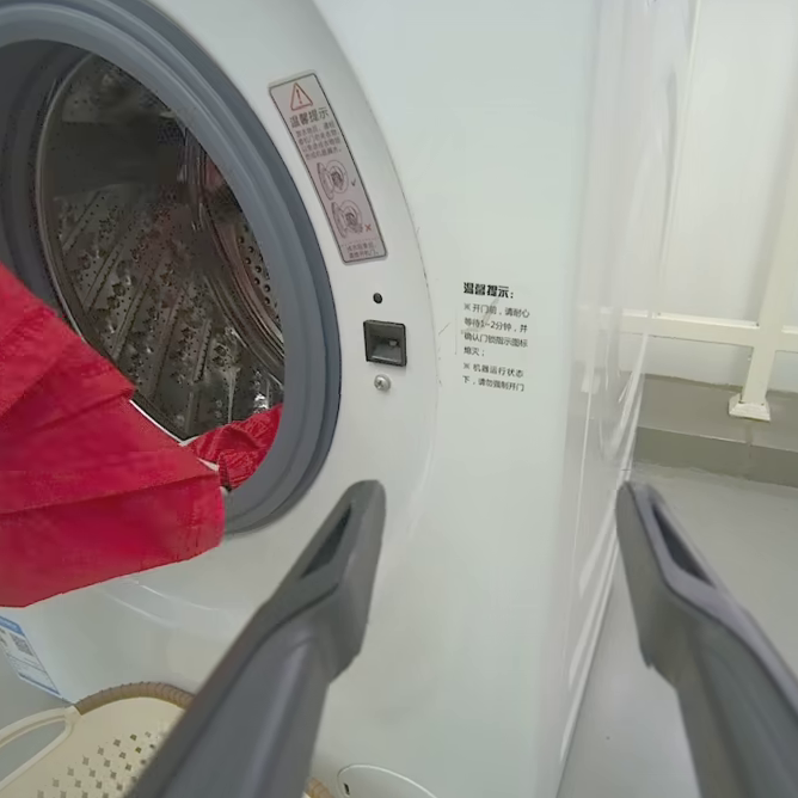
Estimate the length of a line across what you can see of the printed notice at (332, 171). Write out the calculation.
Actual size ≈ 8.1 cm
Opposite edges: (292, 79), (370, 258)
Apparent size = √((370 − 292)² + (258 − 79)²) = 195 px
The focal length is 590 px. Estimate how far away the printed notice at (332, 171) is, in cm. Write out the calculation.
Depth = focal length × actual size ÷ apparent size = 590 × 8.1 ÷ 195 = 24.5 cm
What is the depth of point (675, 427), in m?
0.95
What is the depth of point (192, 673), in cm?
44.9
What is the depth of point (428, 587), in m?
0.32
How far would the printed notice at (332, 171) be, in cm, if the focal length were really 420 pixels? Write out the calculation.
Depth = focal length × actual size ÷ apparent size = 420 × 8.1 ÷ 195 = 17.4 cm
